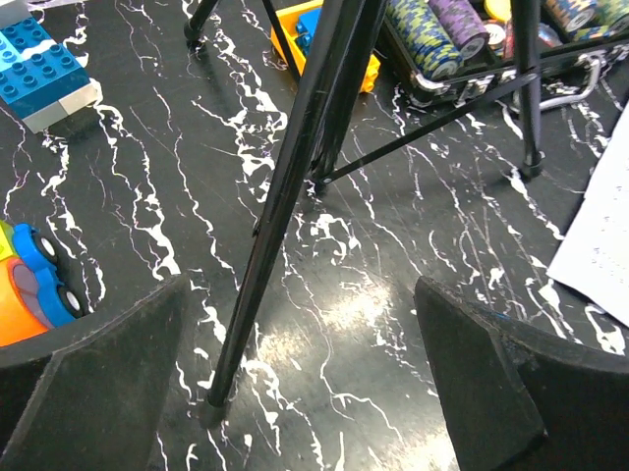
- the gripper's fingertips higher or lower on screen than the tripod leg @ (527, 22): lower
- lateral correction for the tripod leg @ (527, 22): right: 0.116 meters
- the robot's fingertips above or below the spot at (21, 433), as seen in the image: above
